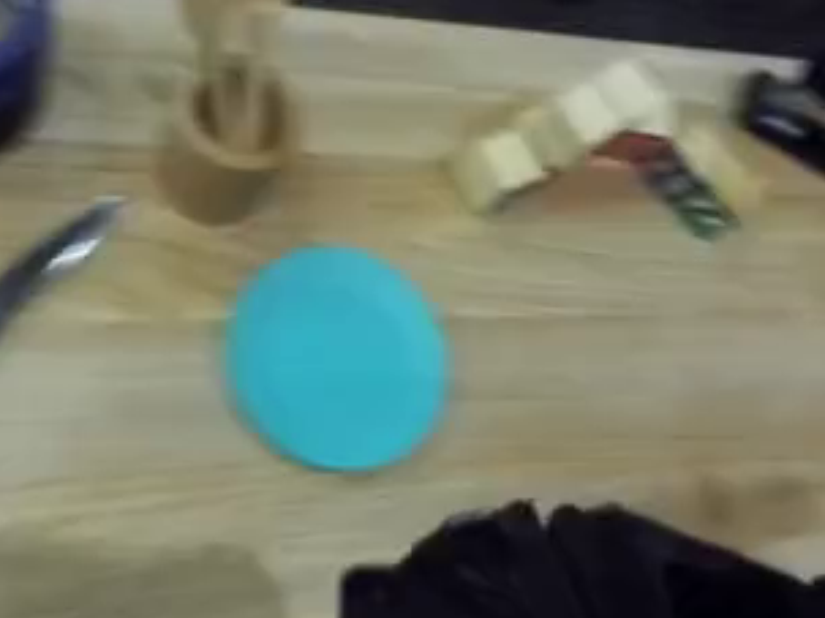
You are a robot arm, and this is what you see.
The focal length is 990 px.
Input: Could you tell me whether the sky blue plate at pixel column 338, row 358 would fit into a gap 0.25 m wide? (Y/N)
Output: Y
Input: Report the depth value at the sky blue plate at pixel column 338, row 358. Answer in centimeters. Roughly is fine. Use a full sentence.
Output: The z-distance from the camera to the sky blue plate at pixel column 338, row 358 is 49 cm.
